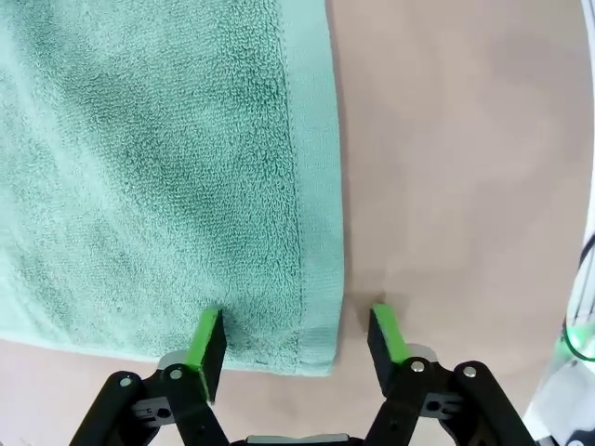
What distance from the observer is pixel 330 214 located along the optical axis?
13.4 cm

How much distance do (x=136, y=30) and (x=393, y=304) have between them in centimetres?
16.4

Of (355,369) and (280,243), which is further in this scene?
(355,369)

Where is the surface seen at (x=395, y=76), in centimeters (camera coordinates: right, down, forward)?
(3.8, -5.8, 11.6)

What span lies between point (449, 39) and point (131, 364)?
0.23 m

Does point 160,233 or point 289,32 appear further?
point 160,233

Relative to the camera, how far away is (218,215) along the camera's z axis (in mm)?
136

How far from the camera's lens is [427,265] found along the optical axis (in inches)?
5.49

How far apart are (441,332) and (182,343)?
0.13m

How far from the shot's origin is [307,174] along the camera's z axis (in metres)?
0.13

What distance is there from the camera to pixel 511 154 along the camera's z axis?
0.399 ft

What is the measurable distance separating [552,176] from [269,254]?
135 millimetres

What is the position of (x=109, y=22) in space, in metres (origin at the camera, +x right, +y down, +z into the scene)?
(-0.081, -0.089, 0.110)

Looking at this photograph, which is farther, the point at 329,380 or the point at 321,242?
the point at 329,380

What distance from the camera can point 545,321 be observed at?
147 millimetres

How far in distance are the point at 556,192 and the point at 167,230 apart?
0.18 meters

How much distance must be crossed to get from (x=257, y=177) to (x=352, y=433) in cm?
16.0

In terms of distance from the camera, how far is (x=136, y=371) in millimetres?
170

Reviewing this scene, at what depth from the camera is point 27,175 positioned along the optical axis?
13.3cm

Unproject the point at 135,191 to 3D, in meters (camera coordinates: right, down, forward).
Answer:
(-0.070, -0.016, 0.134)

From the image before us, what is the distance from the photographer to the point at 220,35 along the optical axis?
11.2cm
